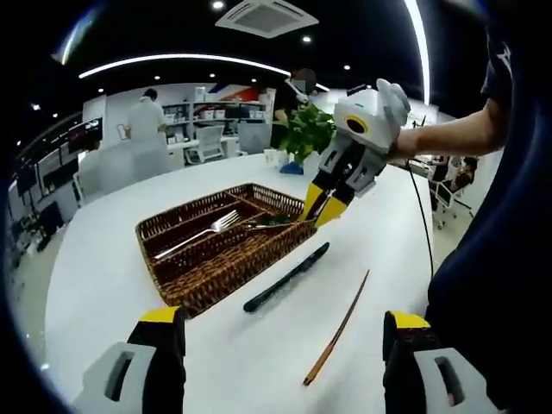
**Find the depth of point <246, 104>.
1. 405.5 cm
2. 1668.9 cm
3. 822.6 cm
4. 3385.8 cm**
1

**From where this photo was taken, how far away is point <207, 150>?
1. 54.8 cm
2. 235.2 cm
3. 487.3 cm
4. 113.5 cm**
2

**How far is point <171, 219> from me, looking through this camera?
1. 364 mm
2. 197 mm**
1

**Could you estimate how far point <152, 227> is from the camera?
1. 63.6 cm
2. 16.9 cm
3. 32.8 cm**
3

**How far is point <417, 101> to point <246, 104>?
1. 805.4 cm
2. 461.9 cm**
2

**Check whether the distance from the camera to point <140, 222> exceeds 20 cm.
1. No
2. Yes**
2

